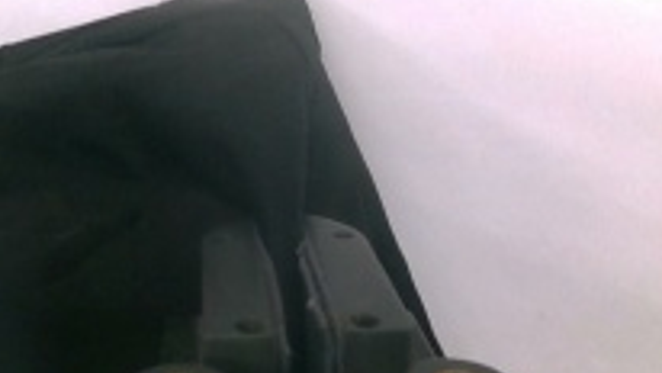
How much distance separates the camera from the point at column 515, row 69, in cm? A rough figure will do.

roughly 21 centimeters

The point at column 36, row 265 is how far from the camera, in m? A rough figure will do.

roughly 0.15 meters

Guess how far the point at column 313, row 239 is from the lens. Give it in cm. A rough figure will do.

roughly 11 centimeters

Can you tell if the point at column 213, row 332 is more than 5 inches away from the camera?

no

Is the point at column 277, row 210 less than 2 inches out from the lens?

no

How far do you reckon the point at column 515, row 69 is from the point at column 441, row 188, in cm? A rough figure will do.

roughly 5 centimeters

